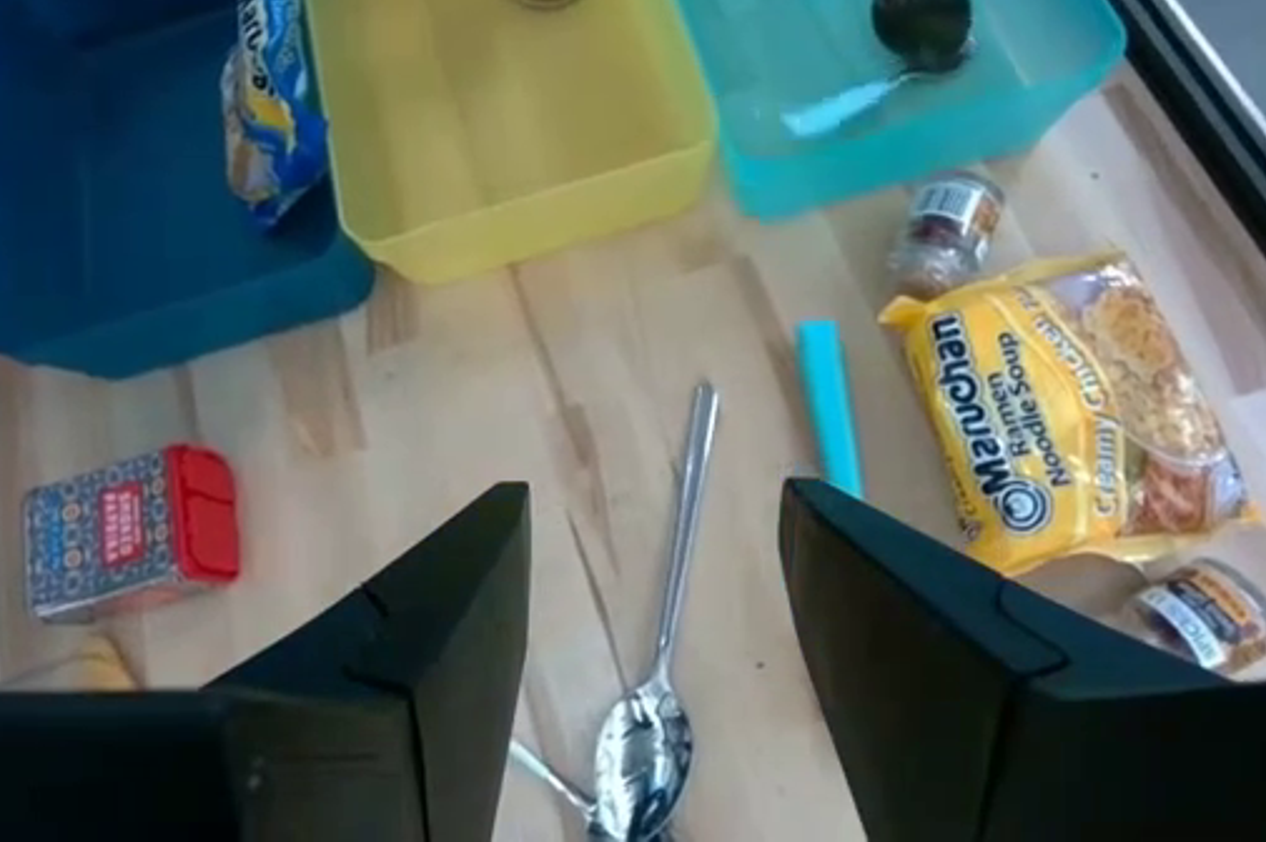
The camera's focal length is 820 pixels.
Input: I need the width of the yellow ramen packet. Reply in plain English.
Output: For the yellow ramen packet, the width is 4.2 inches.
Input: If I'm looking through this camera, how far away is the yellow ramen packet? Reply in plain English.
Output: The camera is separated from the yellow ramen packet by 13.4 inches.
